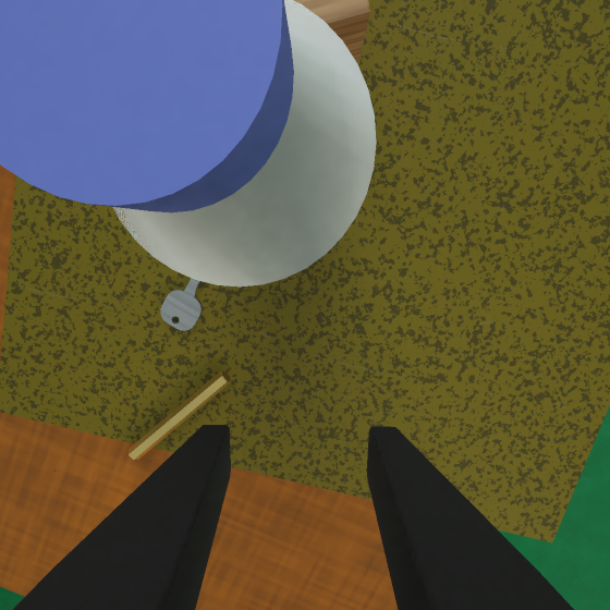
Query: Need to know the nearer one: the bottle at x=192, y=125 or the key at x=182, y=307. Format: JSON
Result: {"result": "bottle"}
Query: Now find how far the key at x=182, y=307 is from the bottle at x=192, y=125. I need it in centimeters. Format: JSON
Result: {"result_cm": 17.7}
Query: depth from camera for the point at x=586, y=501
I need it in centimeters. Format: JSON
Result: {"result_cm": 93.4}
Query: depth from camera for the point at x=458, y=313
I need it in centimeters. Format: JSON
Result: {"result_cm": 19.8}
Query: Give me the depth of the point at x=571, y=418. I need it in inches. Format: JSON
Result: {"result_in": 8.1}
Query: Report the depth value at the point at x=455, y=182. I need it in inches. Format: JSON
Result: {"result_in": 7.3}
